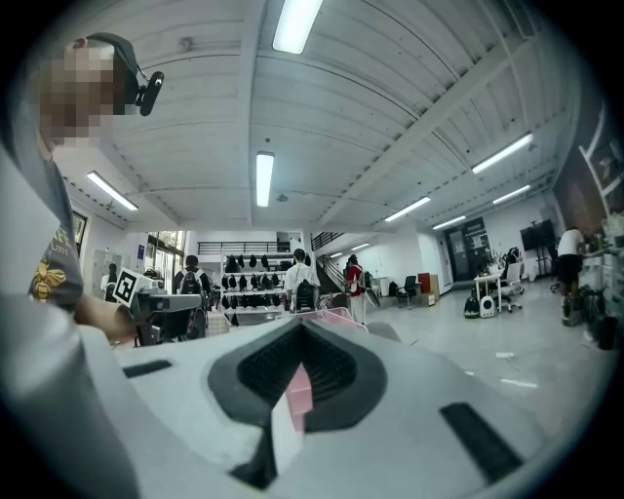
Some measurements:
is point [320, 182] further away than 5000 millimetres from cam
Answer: no
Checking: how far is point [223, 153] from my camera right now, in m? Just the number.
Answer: 1.634
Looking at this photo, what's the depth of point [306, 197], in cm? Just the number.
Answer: 296.2
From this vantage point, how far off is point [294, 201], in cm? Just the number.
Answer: 308.7
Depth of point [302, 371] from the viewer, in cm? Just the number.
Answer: 29.9
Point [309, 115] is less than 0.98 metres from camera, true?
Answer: no
